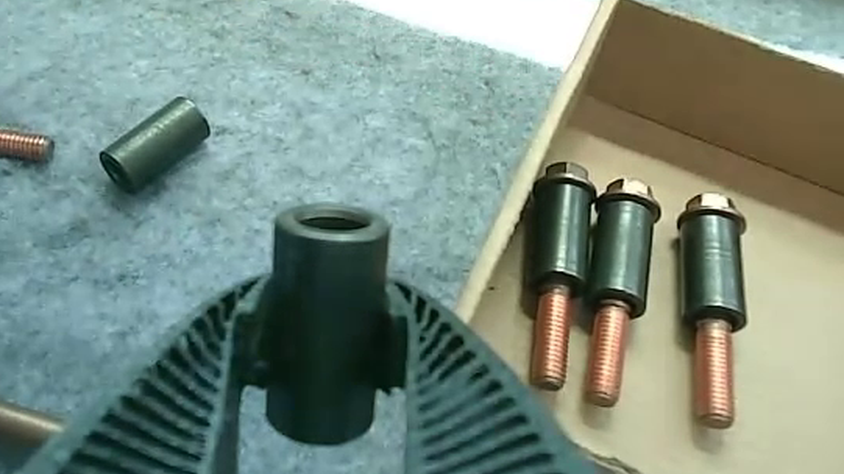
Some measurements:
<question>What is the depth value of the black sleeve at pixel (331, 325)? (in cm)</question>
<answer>It's 11.3 centimeters away.</answer>
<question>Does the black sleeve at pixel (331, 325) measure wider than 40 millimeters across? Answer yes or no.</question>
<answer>no</answer>
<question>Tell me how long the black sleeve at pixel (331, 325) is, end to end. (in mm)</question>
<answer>40 millimeters or so.</answer>
